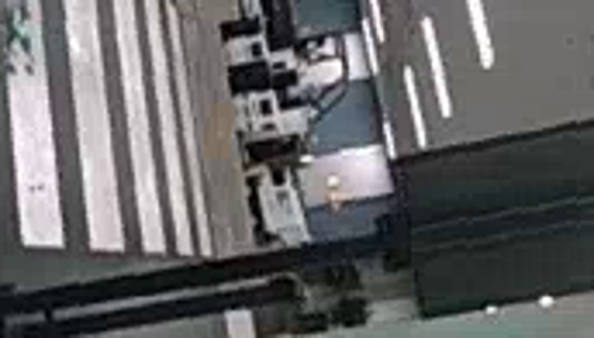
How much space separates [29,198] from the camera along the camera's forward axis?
260.6 cm

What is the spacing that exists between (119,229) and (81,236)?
0.56m

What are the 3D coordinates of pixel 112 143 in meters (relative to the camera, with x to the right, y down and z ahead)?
(-0.942, -0.132, 3.741)

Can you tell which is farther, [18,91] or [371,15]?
[371,15]

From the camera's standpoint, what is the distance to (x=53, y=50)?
3.07 m

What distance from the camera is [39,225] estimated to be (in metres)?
2.67

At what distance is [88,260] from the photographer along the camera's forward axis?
124.53 inches

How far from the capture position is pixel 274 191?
31.693 ft

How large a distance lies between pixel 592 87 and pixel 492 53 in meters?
1.92

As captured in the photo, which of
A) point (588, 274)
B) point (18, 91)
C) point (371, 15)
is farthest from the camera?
point (371, 15)

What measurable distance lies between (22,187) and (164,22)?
3526 mm

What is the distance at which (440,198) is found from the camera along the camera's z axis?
1592 millimetres

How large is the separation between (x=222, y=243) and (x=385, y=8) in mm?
3552

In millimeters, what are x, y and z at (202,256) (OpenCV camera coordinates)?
(-764, 689, 5973)

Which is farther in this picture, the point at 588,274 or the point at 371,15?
the point at 371,15

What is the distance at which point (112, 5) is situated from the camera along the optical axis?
163.86 inches

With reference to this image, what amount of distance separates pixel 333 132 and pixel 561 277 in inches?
320.51

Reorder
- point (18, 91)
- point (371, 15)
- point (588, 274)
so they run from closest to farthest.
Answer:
point (588, 274), point (18, 91), point (371, 15)

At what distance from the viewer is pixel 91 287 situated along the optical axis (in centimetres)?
153.6

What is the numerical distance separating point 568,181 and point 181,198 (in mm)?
4113

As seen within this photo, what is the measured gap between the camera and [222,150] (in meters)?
7.63

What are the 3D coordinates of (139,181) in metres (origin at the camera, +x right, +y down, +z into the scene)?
(-0.863, 0.064, 4.054)
